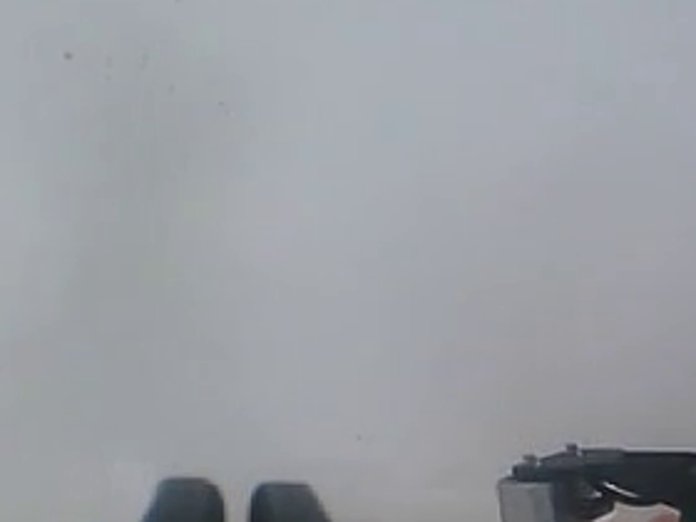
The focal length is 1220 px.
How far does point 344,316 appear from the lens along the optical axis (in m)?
0.682

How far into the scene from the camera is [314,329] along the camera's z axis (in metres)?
0.678

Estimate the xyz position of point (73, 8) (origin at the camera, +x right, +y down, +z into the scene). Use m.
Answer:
(-0.134, -0.123, 0.592)

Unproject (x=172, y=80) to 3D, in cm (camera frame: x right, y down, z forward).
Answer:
(-8.9, -9.1, 61.6)

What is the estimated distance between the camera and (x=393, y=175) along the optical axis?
2.188 feet

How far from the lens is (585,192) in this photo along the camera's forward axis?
2.317 feet

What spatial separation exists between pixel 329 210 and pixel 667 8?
0.215 m

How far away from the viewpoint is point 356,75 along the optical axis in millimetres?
645

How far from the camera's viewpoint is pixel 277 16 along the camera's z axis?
62.4 centimetres

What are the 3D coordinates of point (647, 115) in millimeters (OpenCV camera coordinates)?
(166, -81, 704)

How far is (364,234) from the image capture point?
2.203 feet

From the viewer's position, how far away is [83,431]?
0.653 m

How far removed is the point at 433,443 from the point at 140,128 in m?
0.257

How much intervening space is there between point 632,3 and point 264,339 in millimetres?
270

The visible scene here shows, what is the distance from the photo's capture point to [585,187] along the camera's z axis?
705 mm

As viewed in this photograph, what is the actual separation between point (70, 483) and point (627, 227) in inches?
13.69

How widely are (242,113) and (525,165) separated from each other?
6.50 inches

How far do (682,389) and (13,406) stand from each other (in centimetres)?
40.1
